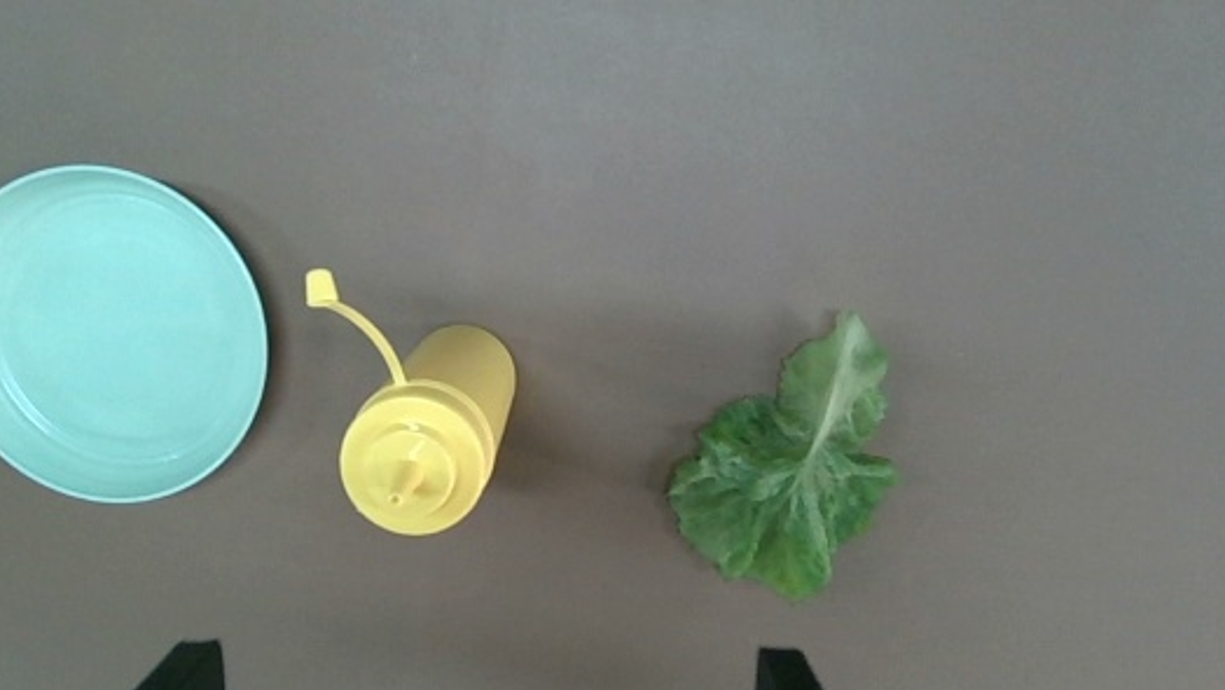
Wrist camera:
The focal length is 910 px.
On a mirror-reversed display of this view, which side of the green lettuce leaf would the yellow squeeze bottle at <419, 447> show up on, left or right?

Right.

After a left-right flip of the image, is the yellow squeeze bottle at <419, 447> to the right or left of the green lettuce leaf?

Right.

